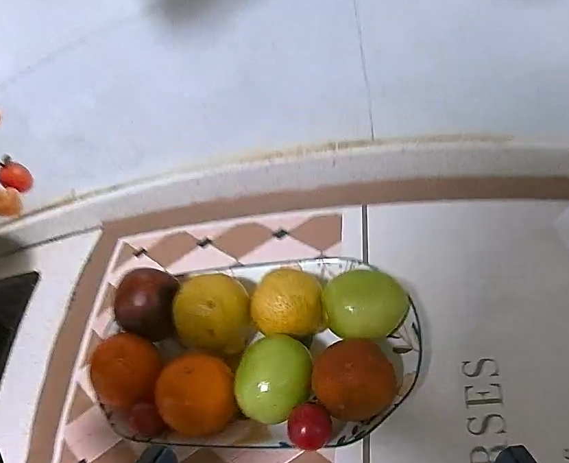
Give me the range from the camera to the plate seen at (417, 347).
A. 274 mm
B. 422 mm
A.
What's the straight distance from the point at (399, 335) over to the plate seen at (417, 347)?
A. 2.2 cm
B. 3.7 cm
A.
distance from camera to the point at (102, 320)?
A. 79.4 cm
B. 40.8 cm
B.
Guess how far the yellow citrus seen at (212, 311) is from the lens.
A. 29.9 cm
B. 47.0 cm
A.
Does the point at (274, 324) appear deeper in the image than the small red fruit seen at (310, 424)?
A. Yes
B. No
A.
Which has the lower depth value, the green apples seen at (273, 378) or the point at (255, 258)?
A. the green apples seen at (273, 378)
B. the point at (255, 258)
A.
